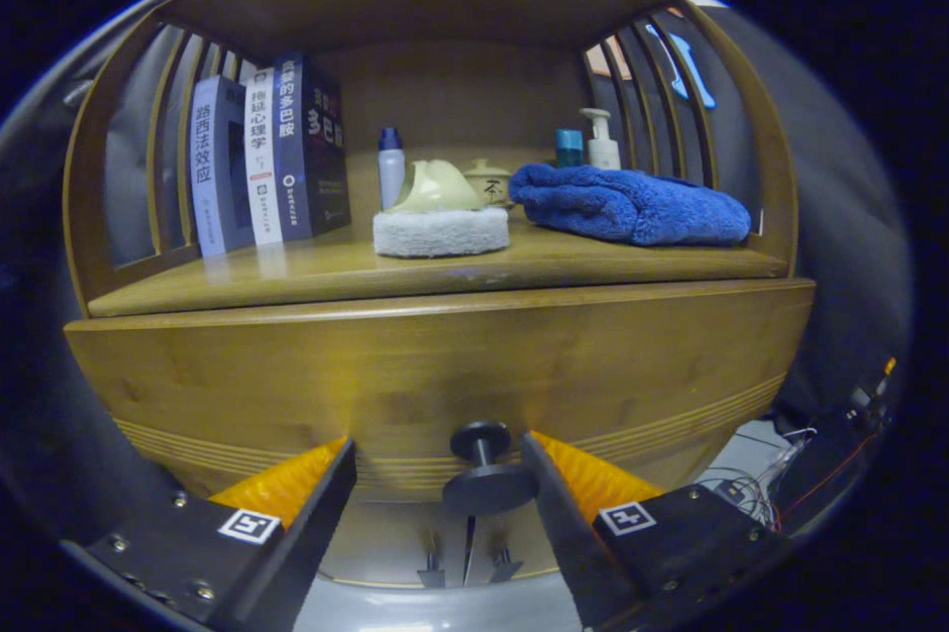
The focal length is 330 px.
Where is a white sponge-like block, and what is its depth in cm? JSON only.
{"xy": [410, 232], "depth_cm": 16.1}
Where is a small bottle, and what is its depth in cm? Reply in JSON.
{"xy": [392, 165], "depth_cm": 34.8}
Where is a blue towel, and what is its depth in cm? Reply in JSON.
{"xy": [629, 207], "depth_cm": 16.6}
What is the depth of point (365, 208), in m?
0.47
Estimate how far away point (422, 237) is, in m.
0.16
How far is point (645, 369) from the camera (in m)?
0.14
